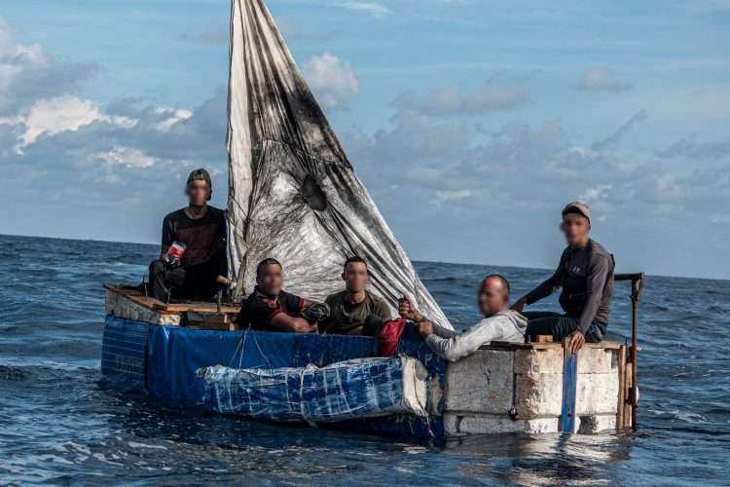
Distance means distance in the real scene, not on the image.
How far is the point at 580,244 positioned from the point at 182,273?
729cm

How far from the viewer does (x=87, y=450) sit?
18.1 metres

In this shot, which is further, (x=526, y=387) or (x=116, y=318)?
(x=116, y=318)

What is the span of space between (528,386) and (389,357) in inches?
53.2

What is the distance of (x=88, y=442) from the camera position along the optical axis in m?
18.7

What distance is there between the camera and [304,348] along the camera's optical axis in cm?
1969

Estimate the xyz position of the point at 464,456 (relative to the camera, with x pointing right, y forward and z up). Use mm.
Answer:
(793, 17281, -1690)

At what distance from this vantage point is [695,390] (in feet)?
101

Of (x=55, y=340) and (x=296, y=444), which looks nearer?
(x=296, y=444)

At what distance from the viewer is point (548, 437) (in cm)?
1773

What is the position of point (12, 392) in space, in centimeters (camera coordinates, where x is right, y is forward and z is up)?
(-399, 2459, -168)

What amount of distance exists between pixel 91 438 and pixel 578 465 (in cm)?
457

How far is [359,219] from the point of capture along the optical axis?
26.2m

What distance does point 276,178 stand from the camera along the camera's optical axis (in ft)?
86.7

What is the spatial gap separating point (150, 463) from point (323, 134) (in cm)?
997

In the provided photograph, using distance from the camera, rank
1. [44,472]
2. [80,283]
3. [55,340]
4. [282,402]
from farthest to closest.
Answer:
[80,283] > [55,340] > [282,402] > [44,472]

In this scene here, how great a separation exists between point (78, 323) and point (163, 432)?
21.1m

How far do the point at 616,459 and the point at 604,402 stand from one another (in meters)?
1.25

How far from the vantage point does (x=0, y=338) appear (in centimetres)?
3519

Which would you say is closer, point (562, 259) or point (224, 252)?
point (562, 259)

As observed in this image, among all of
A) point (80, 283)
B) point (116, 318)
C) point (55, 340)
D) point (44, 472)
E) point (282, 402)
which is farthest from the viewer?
point (80, 283)

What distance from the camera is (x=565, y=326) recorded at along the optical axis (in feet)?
60.7

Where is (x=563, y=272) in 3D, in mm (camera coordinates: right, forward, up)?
(1792, 19672, -260)
